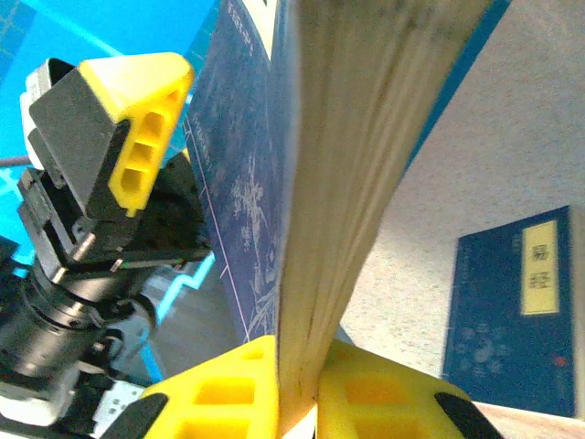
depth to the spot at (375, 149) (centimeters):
5.2
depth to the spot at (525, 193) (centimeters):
39.9
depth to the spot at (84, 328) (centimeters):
19.9
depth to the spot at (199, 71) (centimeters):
56.5
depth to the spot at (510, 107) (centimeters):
48.3
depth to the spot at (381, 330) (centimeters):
48.7
